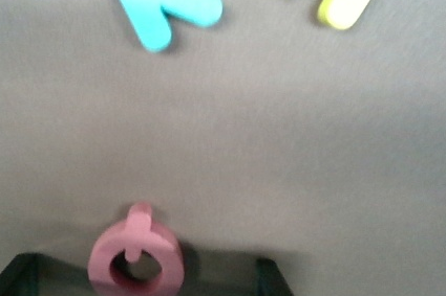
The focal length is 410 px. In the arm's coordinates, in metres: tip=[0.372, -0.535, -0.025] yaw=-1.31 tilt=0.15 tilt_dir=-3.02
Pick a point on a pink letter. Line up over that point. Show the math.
Pink letter: at (137, 267)
Going straight down, the gripper lands at: (145, 279)
Error right in the picture ≈ -0.001 m
Error up in the picture ≈ 0.017 m
Picture right, in the arm's axes = (cos(yaw), sin(yaw)) = (cos(-1.31), sin(-1.31)) = (0.258, -0.966)
Picture up, in the arm's axes = (-sin(yaw), cos(yaw)) = (0.966, 0.258)
Move = error right × picture right + error up × picture up = -0.001 × (0.258, -0.966) + 0.017 × (0.966, 0.258) = (0.016, 0.005) m
Goal = tip + move = (0.372, -0.535) + (0.016, 0.005) = (0.388, -0.530) m
Distance to move = √(0.016² + 0.005²) = 0.017 m
Already lined up (within 0.02 m)? 0.017 < 0.02, so yes
